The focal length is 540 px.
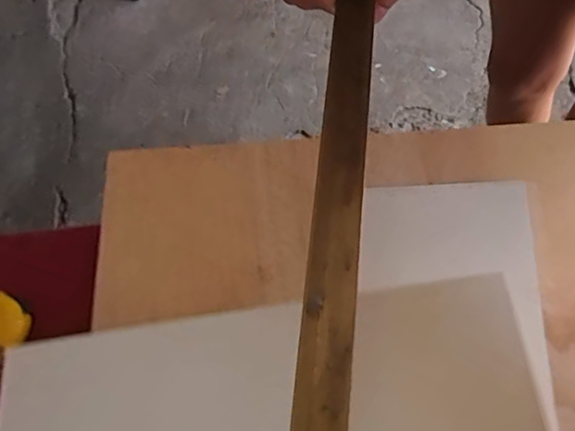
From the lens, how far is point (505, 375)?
300 mm

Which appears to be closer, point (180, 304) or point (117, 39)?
point (180, 304)

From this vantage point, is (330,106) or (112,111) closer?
(330,106)

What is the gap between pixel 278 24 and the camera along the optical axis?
1387 mm

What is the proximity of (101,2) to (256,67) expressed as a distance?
45.4cm

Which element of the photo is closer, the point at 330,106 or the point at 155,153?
the point at 330,106

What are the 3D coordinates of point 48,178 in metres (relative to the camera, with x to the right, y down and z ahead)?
(-0.523, -0.083, 1.338)

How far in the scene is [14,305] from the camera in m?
0.404

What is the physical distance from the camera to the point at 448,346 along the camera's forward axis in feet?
1.040

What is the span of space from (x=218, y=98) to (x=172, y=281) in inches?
39.00

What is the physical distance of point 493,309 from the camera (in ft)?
1.018

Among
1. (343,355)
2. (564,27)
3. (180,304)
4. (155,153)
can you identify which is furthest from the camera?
(564,27)

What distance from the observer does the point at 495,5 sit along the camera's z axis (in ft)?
2.081

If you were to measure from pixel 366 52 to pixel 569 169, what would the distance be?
0.615 feet

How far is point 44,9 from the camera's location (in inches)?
59.26

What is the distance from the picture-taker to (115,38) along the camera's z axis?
144.3 centimetres

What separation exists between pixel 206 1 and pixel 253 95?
332 millimetres

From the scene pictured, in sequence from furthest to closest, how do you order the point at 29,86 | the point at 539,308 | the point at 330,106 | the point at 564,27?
1. the point at 29,86
2. the point at 564,27
3. the point at 539,308
4. the point at 330,106

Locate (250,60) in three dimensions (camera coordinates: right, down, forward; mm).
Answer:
(-81, -382, 1365)

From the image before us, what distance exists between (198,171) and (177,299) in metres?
0.097

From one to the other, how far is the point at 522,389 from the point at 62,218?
1175 millimetres

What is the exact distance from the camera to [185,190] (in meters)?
0.425

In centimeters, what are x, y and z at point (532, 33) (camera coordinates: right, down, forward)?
(30.5, -22.7, 62.7)
